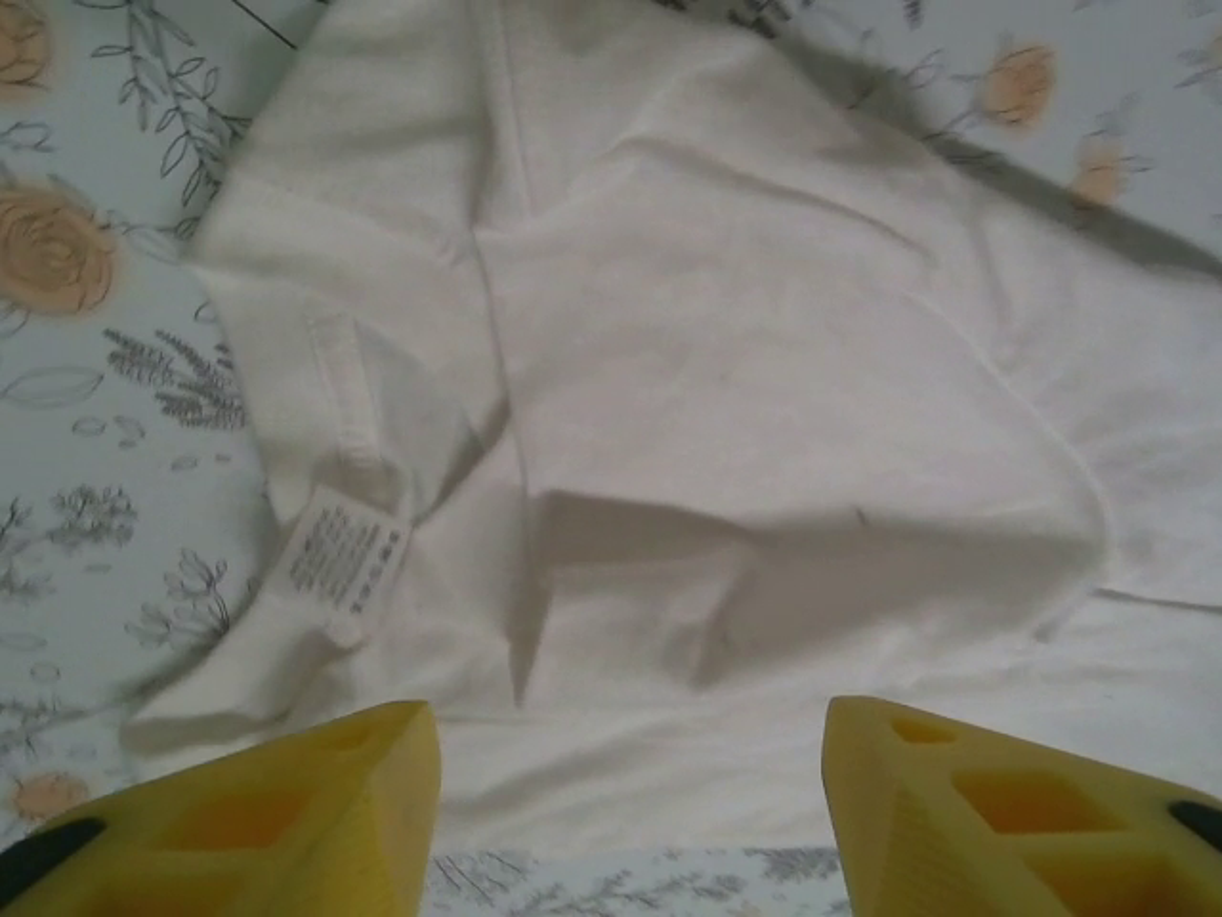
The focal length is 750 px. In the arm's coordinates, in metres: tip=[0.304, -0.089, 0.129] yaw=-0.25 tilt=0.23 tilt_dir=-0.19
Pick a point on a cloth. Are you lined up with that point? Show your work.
Cloth: pixel (753, 421)
Spot straight below the gripper: (527, 412)
Error right in the picture: about 0.063 m
Error up in the picture: about -0.009 m
Picture right, in the arm's axes = (cos(yaw), sin(yaw)) = (cos(-0.25), sin(-0.25)) = (0.969, -0.247)
Picture up, in the arm's axes = (-sin(yaw), cos(yaw)) = (0.247, 0.969)
Move = error right * picture right + error up * picture up = 0.063 * (0.969, -0.247) + (-0.009) * (0.247, 0.969) = (0.059, -0.024) m
New position = tip + move = (0.304, -0.089) + (0.059, -0.024) = (0.363, -0.113) m
Length of the move = sqrt(0.059^2 + (-0.024)^2) = 0.064 m
Lined up (within 0.02 m)? 0.064 >= 0.02, so no
